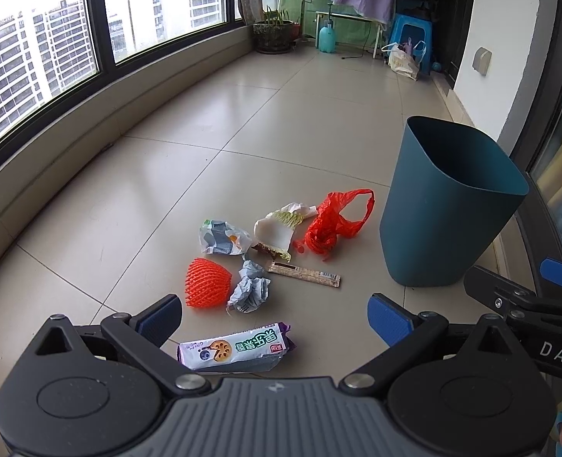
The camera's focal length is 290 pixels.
checking depth order, pixel (x=262, y=11) or the purple snack wrapper at (x=236, y=347) nearer the camera?
purple snack wrapper at (x=236, y=347)

how far apart pixel (x=262, y=11) and the purple snack wrapper at (x=236, y=347)
In cm, please. No need to be exact.
244

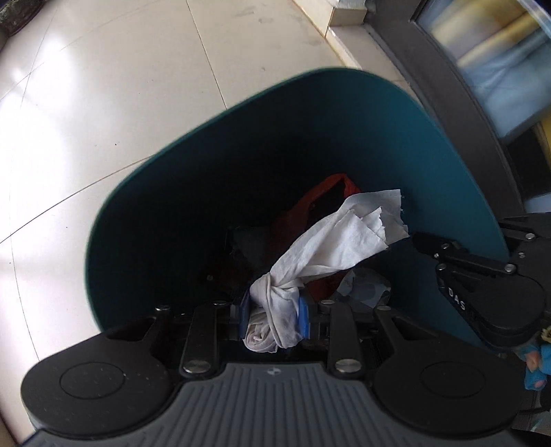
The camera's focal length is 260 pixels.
checking depth order, pixel (x=408, y=346) or pixel (x=133, y=38) nearer the camera?
pixel (x=408, y=346)

how far apart pixel (x=304, y=19) and pixel (x=133, y=38)
In cm, please. No need to be exact.
47

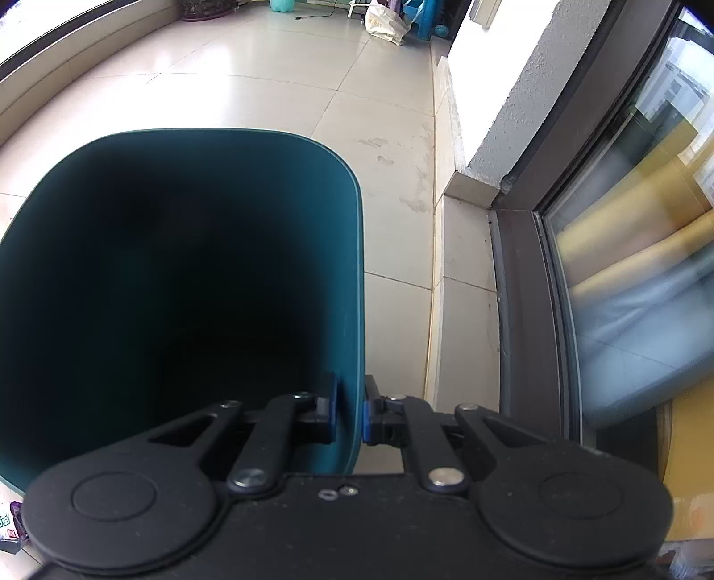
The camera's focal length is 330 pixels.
checking depth order, pixel (x=347, y=64) or pixel (x=426, y=198) nearer the camera?
pixel (x=426, y=198)

how far apart pixel (x=506, y=271) and pixel (x=366, y=101)
In cm, please. No need to be exact.
64

